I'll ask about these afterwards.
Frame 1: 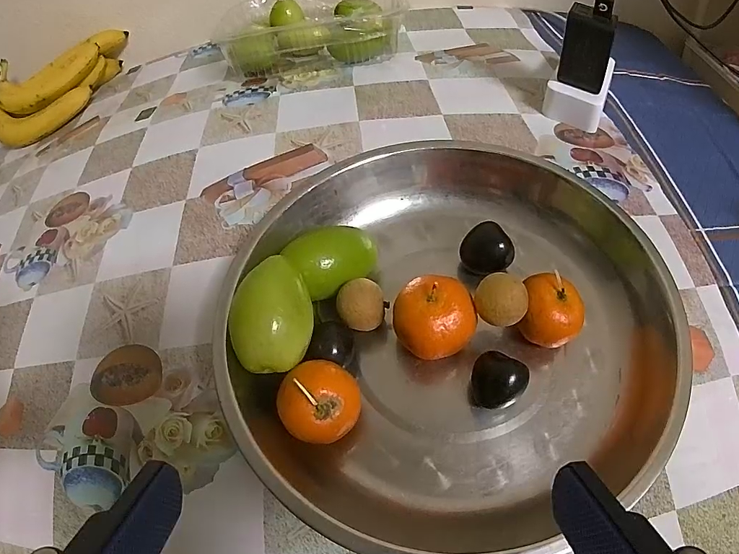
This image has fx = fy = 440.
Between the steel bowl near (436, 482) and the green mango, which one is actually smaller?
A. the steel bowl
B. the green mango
B. the green mango
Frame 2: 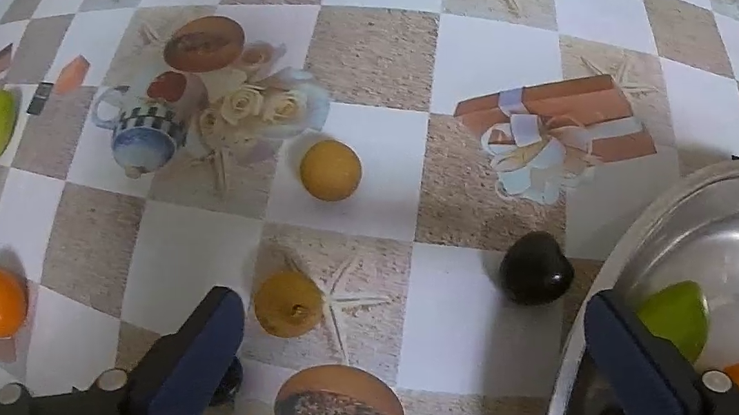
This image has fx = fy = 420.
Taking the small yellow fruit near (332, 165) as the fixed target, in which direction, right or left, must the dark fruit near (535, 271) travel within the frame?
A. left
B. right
A. left
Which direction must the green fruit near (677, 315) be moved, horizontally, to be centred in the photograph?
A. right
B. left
B. left
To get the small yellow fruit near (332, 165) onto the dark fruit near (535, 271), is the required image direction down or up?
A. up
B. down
B. down
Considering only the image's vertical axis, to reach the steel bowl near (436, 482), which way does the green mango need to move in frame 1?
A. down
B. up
A. down
